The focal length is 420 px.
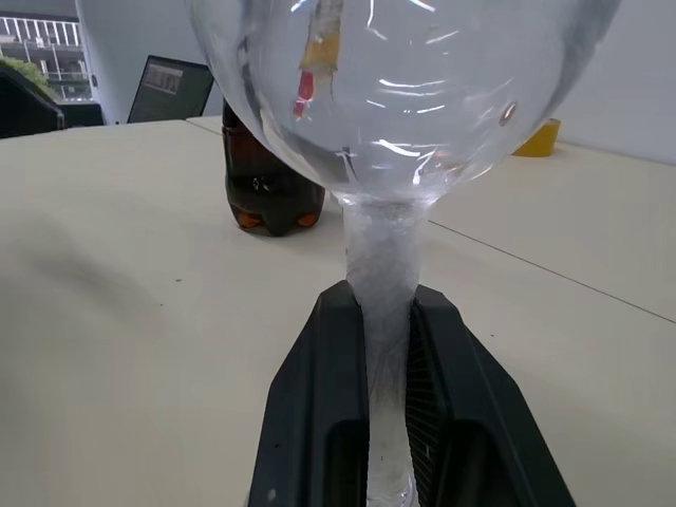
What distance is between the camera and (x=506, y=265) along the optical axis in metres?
0.242

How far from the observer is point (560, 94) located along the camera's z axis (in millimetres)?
89

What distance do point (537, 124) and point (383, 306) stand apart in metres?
0.052

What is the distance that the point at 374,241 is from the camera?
79mm

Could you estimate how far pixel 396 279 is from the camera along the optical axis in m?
0.079

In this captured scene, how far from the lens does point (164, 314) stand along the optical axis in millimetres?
191

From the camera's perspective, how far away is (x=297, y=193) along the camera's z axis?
0.258 meters

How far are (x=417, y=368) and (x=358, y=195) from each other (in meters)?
0.033

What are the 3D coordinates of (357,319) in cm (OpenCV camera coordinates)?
(0.5, 1.2, 7.6)

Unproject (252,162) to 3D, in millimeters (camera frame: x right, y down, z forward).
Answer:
(-46, -53, 244)

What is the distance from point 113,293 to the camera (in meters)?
0.205

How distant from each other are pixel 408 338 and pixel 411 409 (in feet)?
0.043

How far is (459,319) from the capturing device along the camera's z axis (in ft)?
0.250

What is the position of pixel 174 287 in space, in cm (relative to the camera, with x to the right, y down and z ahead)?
(-8.0, 1.8, 21.0)

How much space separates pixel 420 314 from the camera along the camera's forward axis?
0.255 feet

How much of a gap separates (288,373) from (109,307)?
0.524 feet

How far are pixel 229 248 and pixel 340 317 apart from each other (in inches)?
7.46
